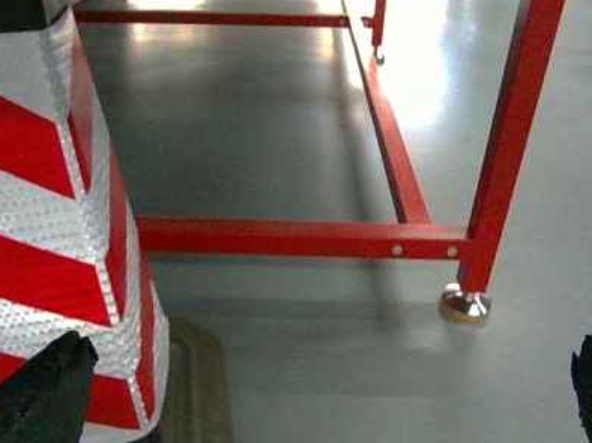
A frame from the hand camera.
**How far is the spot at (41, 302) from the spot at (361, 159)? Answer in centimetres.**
about 100.8 centimetres

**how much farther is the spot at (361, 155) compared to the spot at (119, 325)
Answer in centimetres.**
about 89.9 centimetres

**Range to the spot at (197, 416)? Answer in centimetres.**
about 73.8 centimetres

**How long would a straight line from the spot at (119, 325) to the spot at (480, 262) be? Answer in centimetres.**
about 56.7 centimetres

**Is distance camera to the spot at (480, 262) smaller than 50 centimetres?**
no

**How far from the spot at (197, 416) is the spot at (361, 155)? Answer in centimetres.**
about 87.5 centimetres

